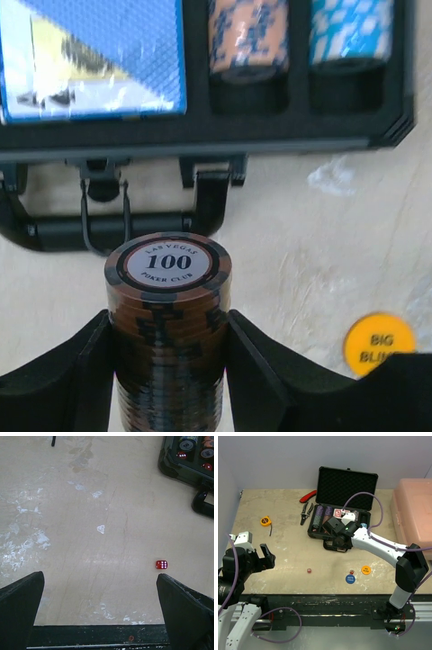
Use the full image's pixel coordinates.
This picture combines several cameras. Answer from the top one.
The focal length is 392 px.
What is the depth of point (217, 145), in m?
0.201
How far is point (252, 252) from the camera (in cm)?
26.3
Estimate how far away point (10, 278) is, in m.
0.261
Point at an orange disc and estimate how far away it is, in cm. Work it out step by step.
Pixel: (378, 339)
Edges: (343, 356), (408, 324)
Apparent span = √((408 - 343)² + (356 - 324)²) = 72 px
Physical span ≈ 4.9 cm
Distance from the camera = focal length · physical span / apparent span = 392 · 4.9 / 72 = 26.7 cm
